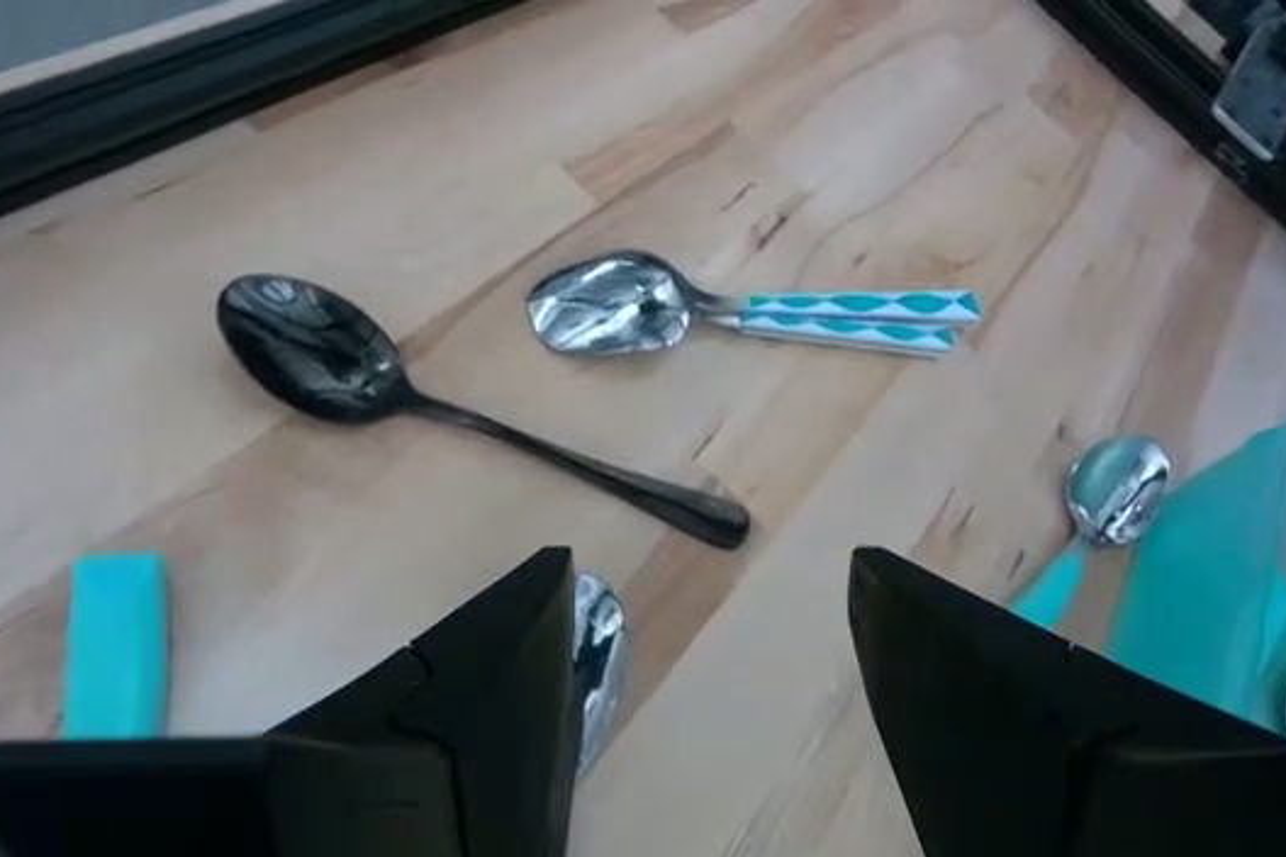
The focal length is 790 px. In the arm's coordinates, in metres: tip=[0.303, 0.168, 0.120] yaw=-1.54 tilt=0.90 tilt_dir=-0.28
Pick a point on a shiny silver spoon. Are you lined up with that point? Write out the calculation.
Shiny silver spoon: pixel (597, 607)
Spot straight below the gripper: (514, 724)
Offset right in the picture ≈ 0.015 m
Offset up in the picture ≈ 0.028 m
Picture right, in the arm's axes = (cos(yaw), sin(yaw)) = (cos(-1.54), sin(-1.54)) = (0.031, -1.000)
Picture up, in the arm's axes = (-sin(yaw), cos(yaw)) = (1.000, 0.031)
Move = offset right × picture right + offset up × picture up = 0.015 × (0.031, -1.000) + 0.028 × (1.000, 0.031) = (0.028, -0.014) m
New position = tip + move = (0.303, 0.168) + (0.028, -0.014) = (0.331, 0.154) m
Length of the move = √(0.028² + (-0.014)²) = 0.031 m
Lined up (within 0.02 m)? 0.031 ≥ 0.02, so no
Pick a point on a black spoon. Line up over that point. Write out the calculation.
Black spoon: pixel (310, 344)
Spot straight below the gripper: (514, 724)
Offset right in the picture ≈ -0.069 m
Offset up in the picture ≈ 0.092 m
Picture right, in the arm's axes = (cos(yaw), sin(yaw)) = (cos(-1.54), sin(-1.54)) = (0.031, -1.000)
Picture up, in the arm's axes = (-sin(yaw), cos(yaw)) = (1.000, 0.031)
Move = offset right × picture right + offset up × picture up = -0.069 × (0.031, -1.000) + 0.092 × (1.000, 0.031) = (0.090, 0.072) m
New position = tip + move = (0.303, 0.168) + (0.090, 0.072) = (0.393, 0.240) m
Length of the move = √(0.090² + 0.072²) = 0.115 m
Lined up before the move (within 0.02 m)? 0.115 ≥ 0.02, so no
